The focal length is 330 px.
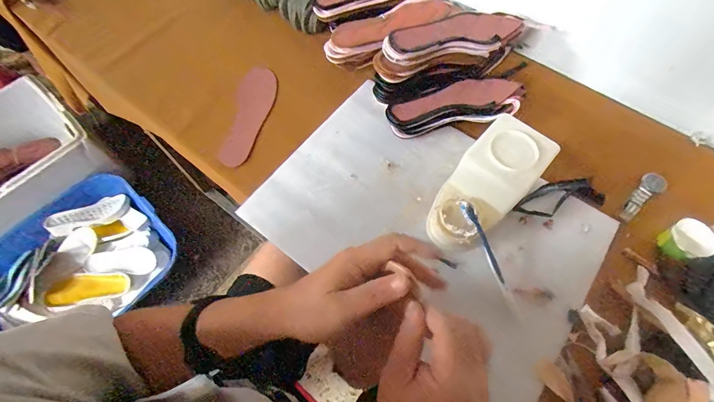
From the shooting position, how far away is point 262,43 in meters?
0.81

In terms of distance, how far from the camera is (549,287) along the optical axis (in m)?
0.49

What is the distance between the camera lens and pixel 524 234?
1.739 ft

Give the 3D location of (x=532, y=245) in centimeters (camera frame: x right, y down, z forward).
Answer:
(28.2, 7.1, 52.3)

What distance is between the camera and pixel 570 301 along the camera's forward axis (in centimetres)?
48.1

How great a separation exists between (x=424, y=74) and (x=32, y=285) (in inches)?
54.83

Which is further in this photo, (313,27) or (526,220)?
(313,27)

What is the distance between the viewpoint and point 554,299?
1.576 feet

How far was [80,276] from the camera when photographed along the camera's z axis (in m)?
1.03

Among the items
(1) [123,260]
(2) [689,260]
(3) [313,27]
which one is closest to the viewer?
(2) [689,260]

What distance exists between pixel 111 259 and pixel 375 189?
40.81 inches

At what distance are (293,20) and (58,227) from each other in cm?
107.5

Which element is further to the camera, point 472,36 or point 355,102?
point 355,102

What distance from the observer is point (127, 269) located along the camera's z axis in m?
1.09

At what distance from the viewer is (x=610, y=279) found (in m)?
0.50

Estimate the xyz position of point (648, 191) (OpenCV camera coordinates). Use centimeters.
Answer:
(50.0, -1.6, 55.8)

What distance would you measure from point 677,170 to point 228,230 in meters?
1.25

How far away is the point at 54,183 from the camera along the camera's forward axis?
125.4 cm

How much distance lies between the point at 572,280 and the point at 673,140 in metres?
0.36

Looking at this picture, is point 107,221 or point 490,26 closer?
point 490,26

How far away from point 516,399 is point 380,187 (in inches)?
14.18

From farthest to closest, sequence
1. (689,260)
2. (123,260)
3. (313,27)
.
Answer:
(123,260)
(313,27)
(689,260)

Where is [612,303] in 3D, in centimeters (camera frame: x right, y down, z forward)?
(38.4, 15.4, 48.8)
